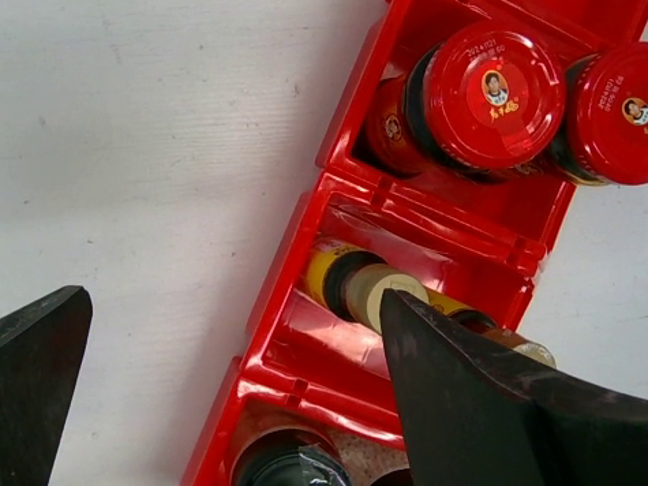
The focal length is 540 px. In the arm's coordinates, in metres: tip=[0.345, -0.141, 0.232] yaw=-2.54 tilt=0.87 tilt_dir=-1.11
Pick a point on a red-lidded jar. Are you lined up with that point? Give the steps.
Red-lidded jar: pixel (626, 131)
Spot straight below the gripper: (194, 254)
Offset right in the picture ≈ 0.190 m
Offset up in the picture ≈ 0.063 m
Picture right, in the arm's axes = (cos(yaw), sin(yaw)) = (cos(-2.54), sin(-2.54)) = (-0.824, -0.566)
Picture up, in the arm's axes = (-sin(yaw), cos(yaw)) = (0.566, -0.824)
Move = offset right × picture right + offset up × picture up = 0.190 × (-0.824, -0.566) + 0.063 × (0.566, -0.824) = (-0.121, -0.159) m
Goal = tip + move = (0.345, -0.141) + (-0.121, -0.159) = (0.224, -0.300) m
Distance to move = √((-0.121)² + (-0.159)²) = 0.200 m
Lined up (within 0.02 m)? 0.200 ≥ 0.02, so no
